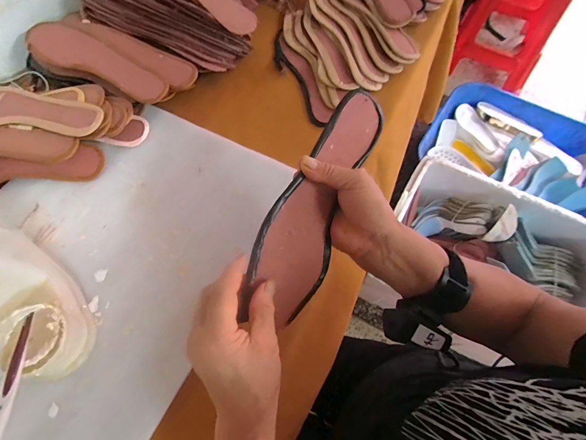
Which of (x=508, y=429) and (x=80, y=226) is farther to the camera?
(x=80, y=226)

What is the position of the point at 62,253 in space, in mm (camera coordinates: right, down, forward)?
(-293, 42, 394)

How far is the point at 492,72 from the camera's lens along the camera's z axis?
53.47 inches

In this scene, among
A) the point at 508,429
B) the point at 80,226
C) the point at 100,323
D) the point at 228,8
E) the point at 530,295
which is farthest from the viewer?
the point at 228,8

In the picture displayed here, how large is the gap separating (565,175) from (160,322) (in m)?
1.349

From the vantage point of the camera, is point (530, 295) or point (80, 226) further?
point (80, 226)

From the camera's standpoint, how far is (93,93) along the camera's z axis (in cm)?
44.7

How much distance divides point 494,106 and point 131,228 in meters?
1.306

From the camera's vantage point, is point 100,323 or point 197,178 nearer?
point 100,323

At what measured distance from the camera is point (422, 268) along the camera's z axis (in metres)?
0.294

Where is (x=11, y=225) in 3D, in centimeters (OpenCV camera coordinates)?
(-36.9, 0.7, 40.5)

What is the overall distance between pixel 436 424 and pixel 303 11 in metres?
0.635

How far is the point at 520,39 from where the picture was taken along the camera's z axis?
1.636 m

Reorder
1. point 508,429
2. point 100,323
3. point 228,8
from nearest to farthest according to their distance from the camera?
point 508,429 → point 100,323 → point 228,8

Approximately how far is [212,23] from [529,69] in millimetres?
1461

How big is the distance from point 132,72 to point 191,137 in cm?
13.7

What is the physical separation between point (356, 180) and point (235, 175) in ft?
0.666

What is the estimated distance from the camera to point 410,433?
0.921ft

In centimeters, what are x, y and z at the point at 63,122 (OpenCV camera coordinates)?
(-31.7, -13.5, 42.8)

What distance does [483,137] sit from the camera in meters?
1.141

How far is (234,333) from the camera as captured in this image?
0.226 meters

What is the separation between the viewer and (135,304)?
368 millimetres

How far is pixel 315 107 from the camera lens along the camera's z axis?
0.484 m
